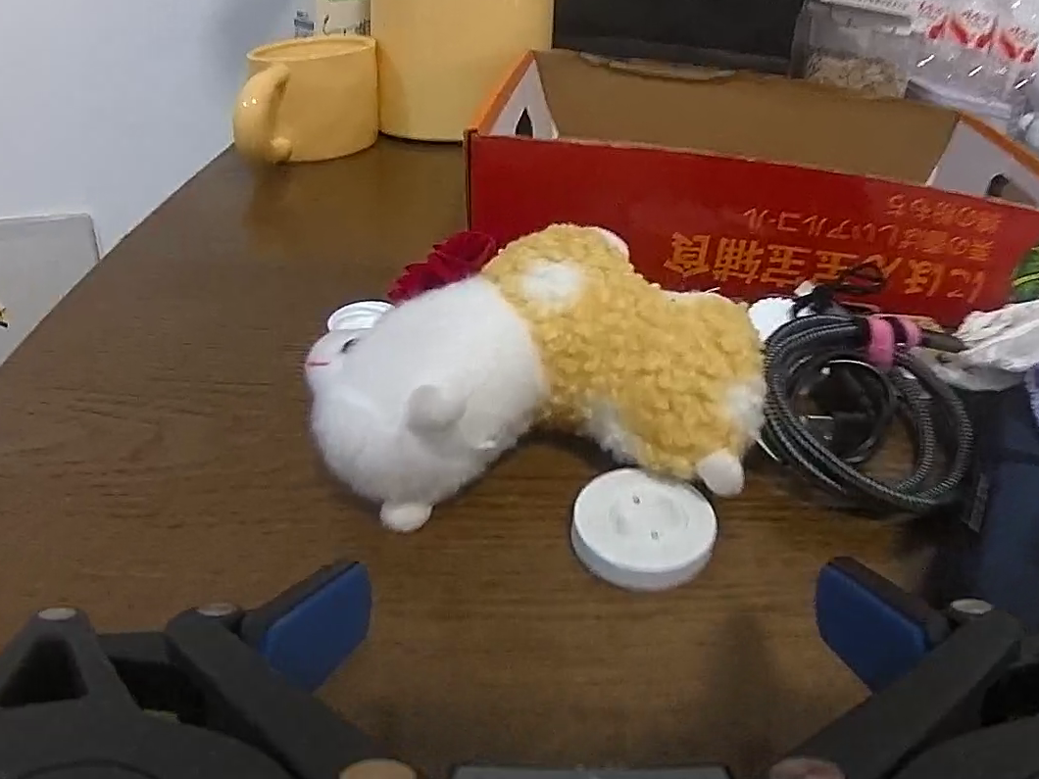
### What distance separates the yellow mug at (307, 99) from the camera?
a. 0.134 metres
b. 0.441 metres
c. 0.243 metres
b.

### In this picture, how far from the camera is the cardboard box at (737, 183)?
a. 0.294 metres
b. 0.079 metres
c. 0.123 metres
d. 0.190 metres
a.

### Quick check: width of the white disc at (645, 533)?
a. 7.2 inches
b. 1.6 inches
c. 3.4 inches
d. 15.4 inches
b.

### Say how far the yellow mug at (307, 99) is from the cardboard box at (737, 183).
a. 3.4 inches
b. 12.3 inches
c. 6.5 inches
b.

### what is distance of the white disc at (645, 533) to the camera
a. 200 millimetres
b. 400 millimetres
a.

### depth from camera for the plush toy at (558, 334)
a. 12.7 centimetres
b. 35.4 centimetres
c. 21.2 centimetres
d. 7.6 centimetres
c.

